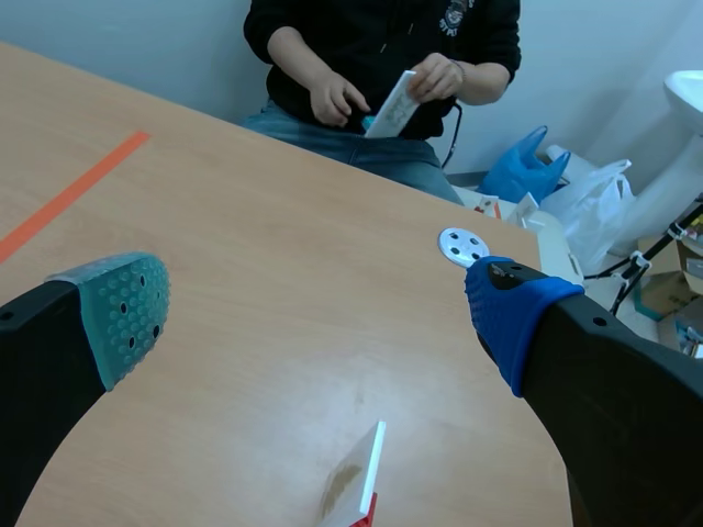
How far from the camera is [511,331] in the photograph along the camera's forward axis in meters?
0.103

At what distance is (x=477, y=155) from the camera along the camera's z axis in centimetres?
195.5

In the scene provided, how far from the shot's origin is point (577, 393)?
0.082 metres

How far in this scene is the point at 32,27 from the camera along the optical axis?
0.939 m

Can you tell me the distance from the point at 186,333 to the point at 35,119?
1.239ft

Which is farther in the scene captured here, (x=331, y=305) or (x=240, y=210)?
(x=240, y=210)

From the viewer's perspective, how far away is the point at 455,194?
37.37 inches

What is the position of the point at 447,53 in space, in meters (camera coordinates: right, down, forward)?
(0.187, -0.434, 0.891)

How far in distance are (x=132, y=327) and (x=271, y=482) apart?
0.920 ft

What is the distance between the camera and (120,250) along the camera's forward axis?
442 mm

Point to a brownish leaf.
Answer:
(337, 485)

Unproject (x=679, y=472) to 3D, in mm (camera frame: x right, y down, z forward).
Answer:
(46, 30, 61)

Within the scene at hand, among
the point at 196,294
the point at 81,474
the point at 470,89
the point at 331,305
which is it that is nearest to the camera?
the point at 81,474

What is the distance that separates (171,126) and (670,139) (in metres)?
2.167

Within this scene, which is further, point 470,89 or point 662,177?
point 662,177

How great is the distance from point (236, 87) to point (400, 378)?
93.6 cm

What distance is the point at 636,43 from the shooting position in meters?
1.759

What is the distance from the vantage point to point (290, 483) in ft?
1.118
